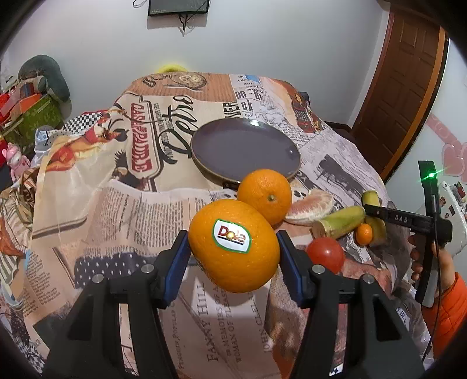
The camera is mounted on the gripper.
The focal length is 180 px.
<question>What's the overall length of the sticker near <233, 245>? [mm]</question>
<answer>20 mm.</answer>
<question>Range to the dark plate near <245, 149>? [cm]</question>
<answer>Its depth is about 32.2 cm.</answer>
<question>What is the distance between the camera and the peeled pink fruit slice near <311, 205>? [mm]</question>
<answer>Its depth is about 233 mm.</answer>
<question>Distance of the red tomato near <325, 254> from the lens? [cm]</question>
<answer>I'd estimate 15.7 cm.</answer>
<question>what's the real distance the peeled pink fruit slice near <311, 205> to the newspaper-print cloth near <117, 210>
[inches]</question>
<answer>About 9.9 in, straight-line.</answer>
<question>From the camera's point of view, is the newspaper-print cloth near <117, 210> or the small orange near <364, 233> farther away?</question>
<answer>It would be the small orange.</answer>
